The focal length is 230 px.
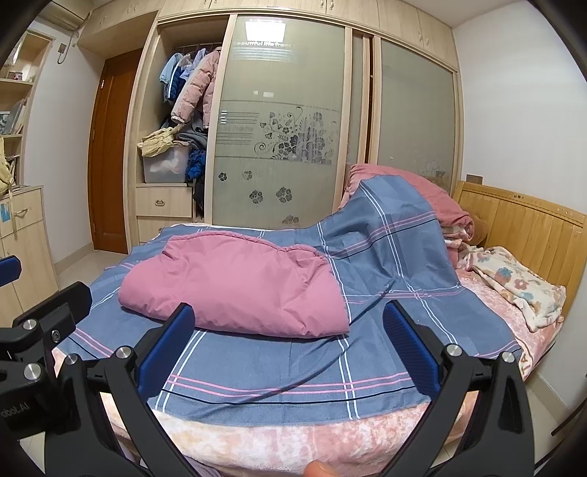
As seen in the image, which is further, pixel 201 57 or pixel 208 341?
pixel 201 57

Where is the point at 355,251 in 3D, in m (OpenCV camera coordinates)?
(0.265, 0.047, 0.886)

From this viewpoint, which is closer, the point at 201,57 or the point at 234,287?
the point at 234,287

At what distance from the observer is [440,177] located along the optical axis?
139.7 cm

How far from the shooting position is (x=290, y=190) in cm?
131.0

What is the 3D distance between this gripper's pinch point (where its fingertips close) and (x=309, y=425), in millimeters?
275

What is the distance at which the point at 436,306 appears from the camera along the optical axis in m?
0.57

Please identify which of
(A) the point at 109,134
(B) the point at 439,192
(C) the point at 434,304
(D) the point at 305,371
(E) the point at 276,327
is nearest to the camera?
(D) the point at 305,371

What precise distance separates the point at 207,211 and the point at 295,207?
0.53 metres

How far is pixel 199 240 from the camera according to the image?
653 millimetres

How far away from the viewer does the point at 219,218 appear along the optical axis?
1304 mm

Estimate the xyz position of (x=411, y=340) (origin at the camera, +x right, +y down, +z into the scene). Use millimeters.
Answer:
(52, 42, 80)

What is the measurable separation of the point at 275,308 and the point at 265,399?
19.8 cm

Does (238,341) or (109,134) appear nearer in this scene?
(238,341)

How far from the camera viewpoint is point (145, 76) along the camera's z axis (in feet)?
3.24

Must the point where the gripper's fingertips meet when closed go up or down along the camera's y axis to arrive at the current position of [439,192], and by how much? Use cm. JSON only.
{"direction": "up", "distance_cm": 28.1}

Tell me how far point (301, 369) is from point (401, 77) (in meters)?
1.75

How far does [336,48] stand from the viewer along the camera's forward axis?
3.443ft

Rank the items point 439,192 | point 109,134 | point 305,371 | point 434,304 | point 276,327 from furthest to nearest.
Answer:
1. point 109,134
2. point 439,192
3. point 434,304
4. point 276,327
5. point 305,371

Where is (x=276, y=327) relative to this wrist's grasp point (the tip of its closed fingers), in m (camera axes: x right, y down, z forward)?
(-0.027, 0.137, 0.299)

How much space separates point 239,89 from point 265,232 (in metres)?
0.85

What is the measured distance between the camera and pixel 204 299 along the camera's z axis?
1.419ft

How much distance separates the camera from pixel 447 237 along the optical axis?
2.804 feet

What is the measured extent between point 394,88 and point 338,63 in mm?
420

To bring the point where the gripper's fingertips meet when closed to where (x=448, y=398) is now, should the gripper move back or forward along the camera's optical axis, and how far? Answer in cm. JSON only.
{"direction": "back", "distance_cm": 8.6}

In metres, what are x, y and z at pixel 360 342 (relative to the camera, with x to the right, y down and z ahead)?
(0.151, 0.220, 0.437)

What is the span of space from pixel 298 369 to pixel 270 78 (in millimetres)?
1394
